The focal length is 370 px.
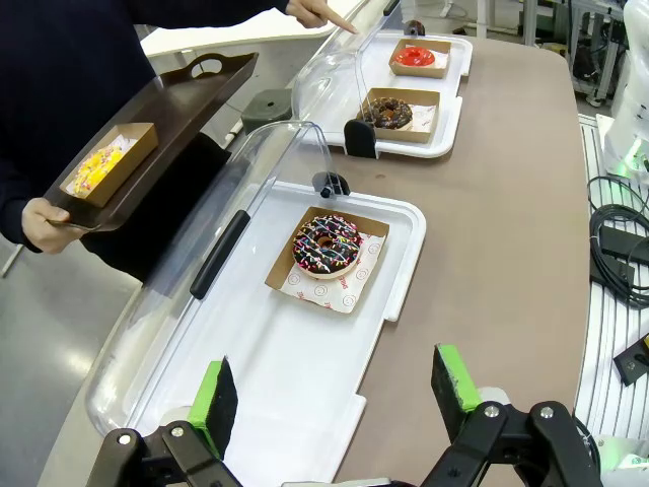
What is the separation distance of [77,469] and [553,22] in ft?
12.823

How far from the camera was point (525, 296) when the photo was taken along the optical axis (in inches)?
17.19

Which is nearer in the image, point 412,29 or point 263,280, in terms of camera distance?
point 263,280

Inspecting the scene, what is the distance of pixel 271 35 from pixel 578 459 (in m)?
1.316

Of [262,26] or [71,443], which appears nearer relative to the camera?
[262,26]

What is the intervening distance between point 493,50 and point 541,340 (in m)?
0.734

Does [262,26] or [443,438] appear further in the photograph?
[262,26]

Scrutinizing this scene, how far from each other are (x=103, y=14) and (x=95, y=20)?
0.071ft

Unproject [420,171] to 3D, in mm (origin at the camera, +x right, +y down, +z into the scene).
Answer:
(160, -127, 587)

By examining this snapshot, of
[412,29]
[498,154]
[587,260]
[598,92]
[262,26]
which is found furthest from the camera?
[598,92]

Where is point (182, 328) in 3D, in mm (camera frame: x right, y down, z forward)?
(-130, 73, 314)

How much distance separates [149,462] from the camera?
8.3 centimetres

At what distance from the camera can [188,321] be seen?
12.42 inches

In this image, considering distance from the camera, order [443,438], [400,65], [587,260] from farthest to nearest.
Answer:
[400,65]
[587,260]
[443,438]

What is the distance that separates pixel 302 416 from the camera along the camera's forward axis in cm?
41.0

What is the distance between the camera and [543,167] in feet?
1.779

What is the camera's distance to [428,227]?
20.69 inches

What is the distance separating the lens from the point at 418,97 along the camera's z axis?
666mm

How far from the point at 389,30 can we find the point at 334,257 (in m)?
0.741

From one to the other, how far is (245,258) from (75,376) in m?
1.647

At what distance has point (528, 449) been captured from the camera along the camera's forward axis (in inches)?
3.31

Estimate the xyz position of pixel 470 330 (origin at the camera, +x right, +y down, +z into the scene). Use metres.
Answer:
(0.184, 0.103, 0.431)

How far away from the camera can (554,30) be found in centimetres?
189.4
